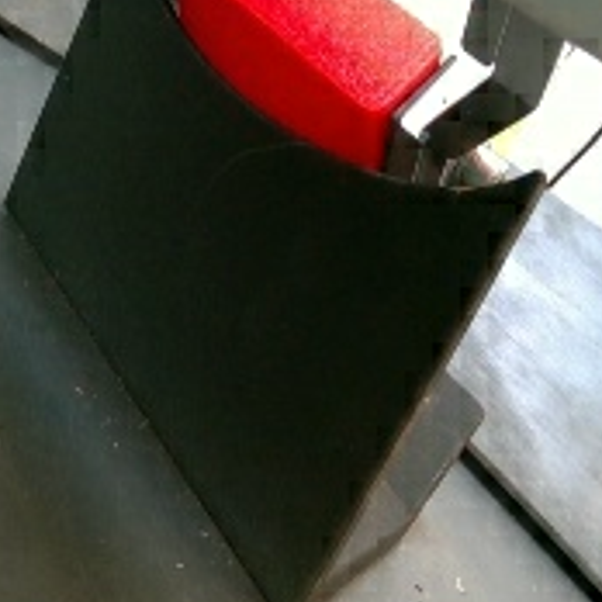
[request] Point to any fixture, then give the depth in centimetres.
[reply] (240, 306), 11.3 cm
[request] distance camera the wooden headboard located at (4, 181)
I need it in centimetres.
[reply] No wooden headboard visible.
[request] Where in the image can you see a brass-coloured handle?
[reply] Not in frame.
[request] Which sits in front relative to the camera, the point at (53, 122) or the point at (5, 309)?
[reply] point at (5, 309)
[request] What depth would a depth sensor at the camera report for the point at (527, 441) in centimetres?
[reply] 31.1
